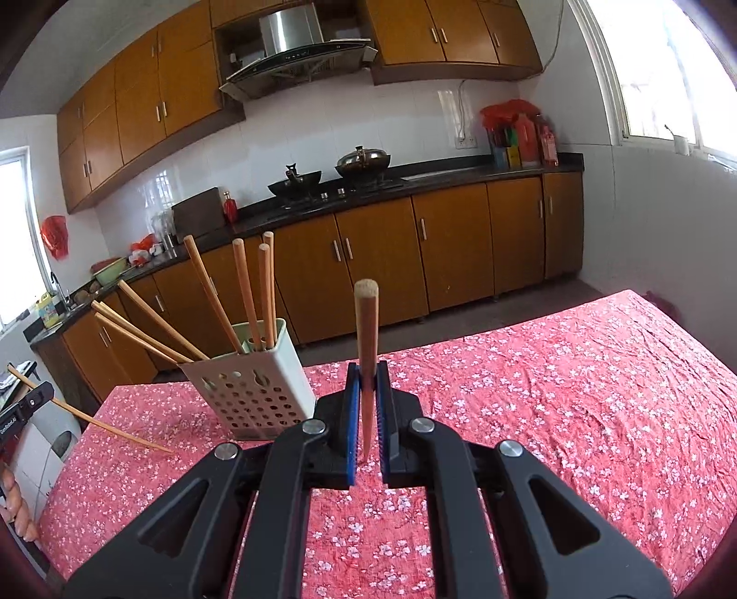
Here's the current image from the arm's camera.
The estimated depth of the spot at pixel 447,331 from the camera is 1.52 metres.
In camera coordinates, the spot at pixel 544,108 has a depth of 1.39 metres.
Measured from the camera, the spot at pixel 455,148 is 1.76 metres away.
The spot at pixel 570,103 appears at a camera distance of 1.13 metres.
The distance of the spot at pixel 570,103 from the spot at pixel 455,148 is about 0.93 metres.
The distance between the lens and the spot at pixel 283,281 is 1.46 metres.
